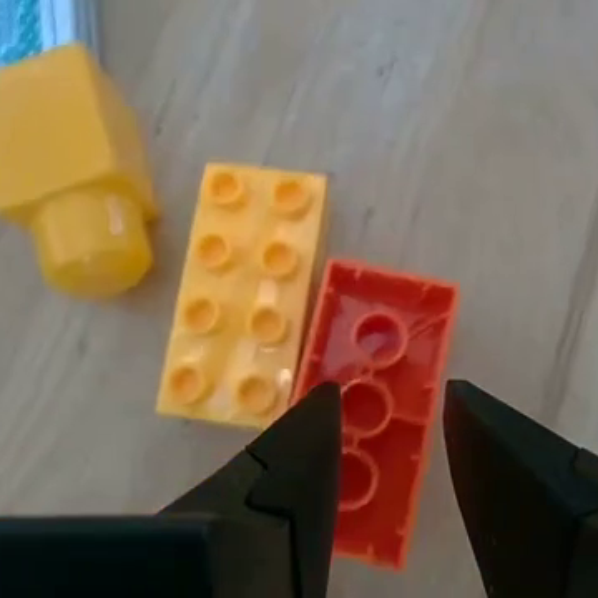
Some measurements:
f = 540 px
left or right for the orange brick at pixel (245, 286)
Relative to the end effector, the orange brick at pixel (245, 286) falls on the left.
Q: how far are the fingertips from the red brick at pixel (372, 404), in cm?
The Euclidean distance from the gripper fingertips to the red brick at pixel (372, 404) is 0.3 centimeters.
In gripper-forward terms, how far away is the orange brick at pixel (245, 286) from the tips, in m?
The axial distance from the jaws to the orange brick at pixel (245, 286) is 0.028 meters.
